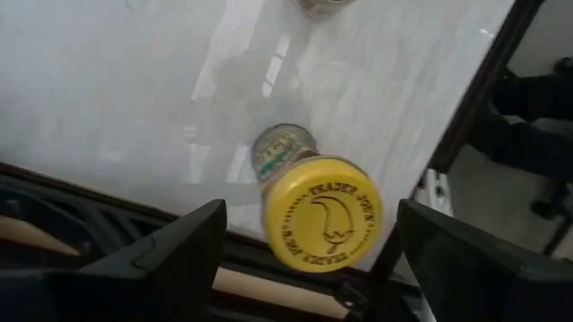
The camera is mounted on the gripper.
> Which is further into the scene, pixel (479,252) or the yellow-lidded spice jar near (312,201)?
The yellow-lidded spice jar near (312,201).
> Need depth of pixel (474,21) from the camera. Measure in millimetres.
Approximately 221 millimetres.
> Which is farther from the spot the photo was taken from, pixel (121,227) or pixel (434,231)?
Pixel (121,227) lies farther out.
